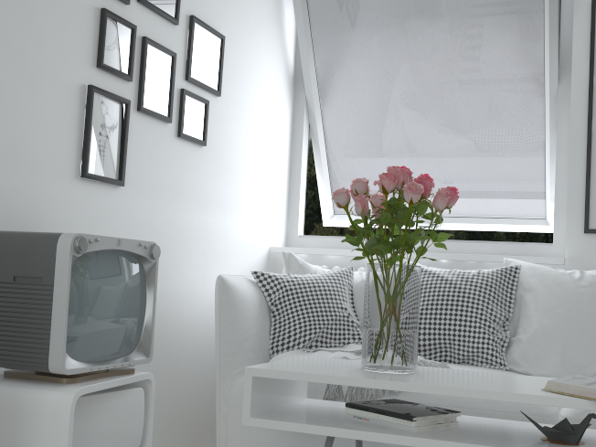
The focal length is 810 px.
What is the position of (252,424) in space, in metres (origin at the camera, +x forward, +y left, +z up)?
(2.23, 0.12, -0.55)

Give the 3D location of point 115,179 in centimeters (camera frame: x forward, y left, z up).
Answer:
(281, 63, 15)

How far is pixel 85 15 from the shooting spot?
8.70 feet

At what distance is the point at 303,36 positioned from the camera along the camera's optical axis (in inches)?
165

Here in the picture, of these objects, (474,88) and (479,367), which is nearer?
(479,367)

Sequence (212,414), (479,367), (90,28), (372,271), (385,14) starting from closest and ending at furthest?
(372,271) < (90,28) < (479,367) < (212,414) < (385,14)

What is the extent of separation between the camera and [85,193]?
2.67m

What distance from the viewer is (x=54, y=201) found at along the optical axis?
2530 millimetres

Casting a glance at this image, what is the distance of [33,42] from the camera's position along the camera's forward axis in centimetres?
242

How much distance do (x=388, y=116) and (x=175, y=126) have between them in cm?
143

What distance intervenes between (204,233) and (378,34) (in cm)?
143

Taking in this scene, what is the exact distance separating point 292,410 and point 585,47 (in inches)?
90.9

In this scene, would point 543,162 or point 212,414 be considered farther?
point 543,162

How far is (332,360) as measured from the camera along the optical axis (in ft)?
8.39

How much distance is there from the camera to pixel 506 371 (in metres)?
3.07

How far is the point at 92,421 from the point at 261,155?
6.86 feet

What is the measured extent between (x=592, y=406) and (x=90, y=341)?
126 cm

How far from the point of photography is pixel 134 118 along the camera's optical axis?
9.63 feet

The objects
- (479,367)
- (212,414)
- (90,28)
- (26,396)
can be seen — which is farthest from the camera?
(212,414)

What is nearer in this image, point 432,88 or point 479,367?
point 479,367

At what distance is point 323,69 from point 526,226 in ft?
4.41

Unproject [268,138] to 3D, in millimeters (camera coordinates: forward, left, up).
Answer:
(4053, 148, 424)

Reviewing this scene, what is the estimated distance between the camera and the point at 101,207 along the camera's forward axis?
276 centimetres
